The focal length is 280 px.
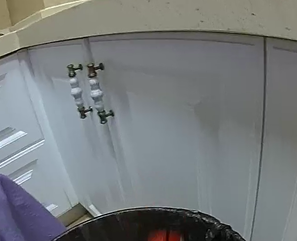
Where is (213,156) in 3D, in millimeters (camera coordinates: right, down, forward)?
(86, 46, 356)

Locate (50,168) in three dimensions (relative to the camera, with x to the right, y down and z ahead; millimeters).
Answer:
(-350, 158, 931)

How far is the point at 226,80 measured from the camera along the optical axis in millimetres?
295

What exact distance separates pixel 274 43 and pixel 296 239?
23.1 cm

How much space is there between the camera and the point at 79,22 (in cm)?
43.0

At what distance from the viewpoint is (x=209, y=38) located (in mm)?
289

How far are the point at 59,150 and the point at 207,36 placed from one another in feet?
2.482

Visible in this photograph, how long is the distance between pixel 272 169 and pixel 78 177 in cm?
71.3

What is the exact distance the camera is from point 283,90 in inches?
9.57

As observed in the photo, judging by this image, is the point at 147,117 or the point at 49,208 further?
the point at 49,208

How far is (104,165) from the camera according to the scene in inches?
25.88

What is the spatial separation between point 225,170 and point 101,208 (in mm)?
592

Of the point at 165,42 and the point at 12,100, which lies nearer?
the point at 165,42

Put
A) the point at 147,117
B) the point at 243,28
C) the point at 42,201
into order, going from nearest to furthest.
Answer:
the point at 243,28 → the point at 147,117 → the point at 42,201

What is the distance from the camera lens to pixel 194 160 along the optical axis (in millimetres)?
389

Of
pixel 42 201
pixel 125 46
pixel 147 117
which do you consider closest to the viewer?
pixel 125 46

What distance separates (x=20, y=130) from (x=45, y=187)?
0.239 m

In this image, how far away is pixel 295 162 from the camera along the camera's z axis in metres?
0.256

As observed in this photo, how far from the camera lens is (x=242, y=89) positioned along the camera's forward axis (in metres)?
0.282

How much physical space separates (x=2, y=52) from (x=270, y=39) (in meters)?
0.740

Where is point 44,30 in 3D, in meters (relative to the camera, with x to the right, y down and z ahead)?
(-0.224, -0.210, 0.559)

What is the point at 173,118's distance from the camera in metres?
0.393
